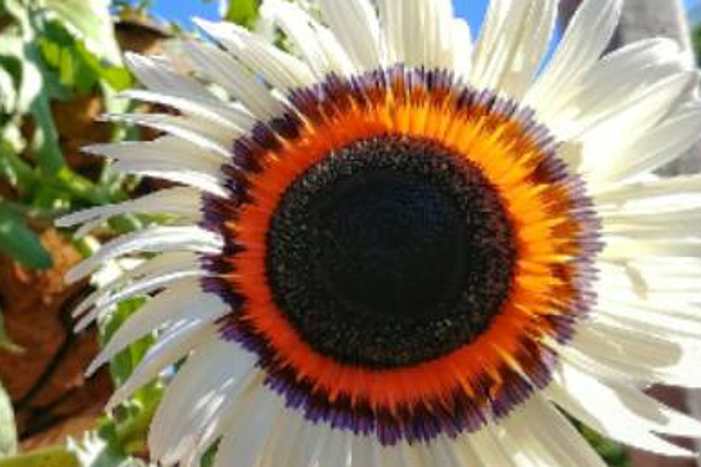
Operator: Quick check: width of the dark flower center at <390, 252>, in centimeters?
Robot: Close to 2.5 centimeters.
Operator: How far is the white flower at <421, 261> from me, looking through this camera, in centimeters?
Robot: Around 23.5 centimeters.
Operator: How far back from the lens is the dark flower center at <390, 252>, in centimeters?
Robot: Roughly 23.5 centimeters.
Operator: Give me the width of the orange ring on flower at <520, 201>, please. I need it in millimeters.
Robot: I'd say 40 millimeters.
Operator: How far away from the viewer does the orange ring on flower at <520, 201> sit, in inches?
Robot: 9.6 inches, roughly.
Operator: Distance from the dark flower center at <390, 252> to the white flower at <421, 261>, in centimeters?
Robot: Around 0.3 centimeters, point to point.
